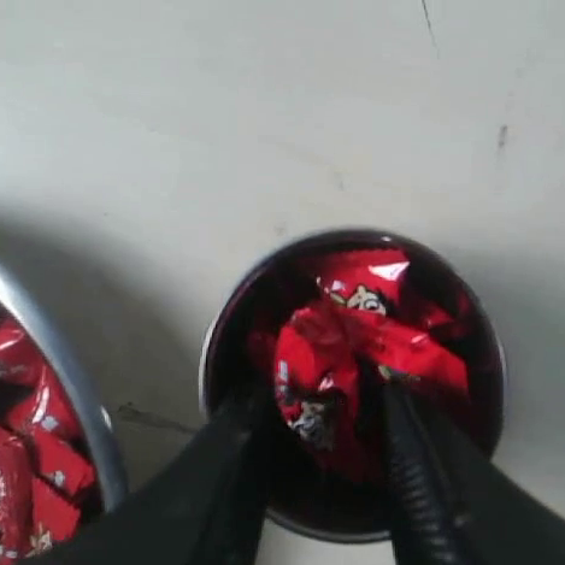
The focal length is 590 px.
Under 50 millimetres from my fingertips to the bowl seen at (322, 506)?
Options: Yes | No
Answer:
Yes
